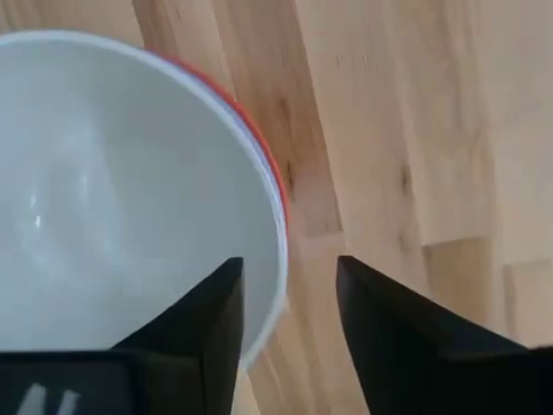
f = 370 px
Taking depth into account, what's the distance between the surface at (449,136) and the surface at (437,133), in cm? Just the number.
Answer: 0.7
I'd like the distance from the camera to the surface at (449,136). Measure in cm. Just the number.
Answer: 21.3
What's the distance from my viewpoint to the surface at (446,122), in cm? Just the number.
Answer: 21.1
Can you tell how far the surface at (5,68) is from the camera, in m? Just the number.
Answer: 0.130
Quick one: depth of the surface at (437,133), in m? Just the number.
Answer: 0.213
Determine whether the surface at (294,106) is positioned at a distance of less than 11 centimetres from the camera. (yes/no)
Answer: no
